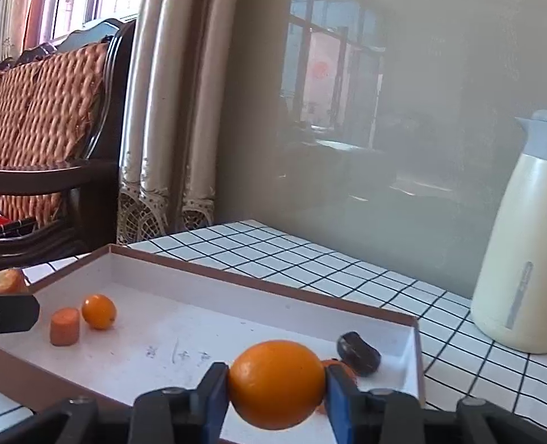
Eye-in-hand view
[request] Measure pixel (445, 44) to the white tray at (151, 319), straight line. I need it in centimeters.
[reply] 55.5
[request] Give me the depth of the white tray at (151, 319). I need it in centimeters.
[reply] 39.8
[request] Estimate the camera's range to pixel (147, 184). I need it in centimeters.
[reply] 77.4
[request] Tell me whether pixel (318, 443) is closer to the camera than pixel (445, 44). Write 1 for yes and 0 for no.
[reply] 1
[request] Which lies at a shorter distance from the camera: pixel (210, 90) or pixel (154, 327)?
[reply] pixel (154, 327)
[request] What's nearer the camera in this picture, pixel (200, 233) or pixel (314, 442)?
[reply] pixel (314, 442)
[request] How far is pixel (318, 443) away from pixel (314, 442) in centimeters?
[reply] 0.3
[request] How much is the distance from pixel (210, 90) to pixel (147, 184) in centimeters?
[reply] 21.2
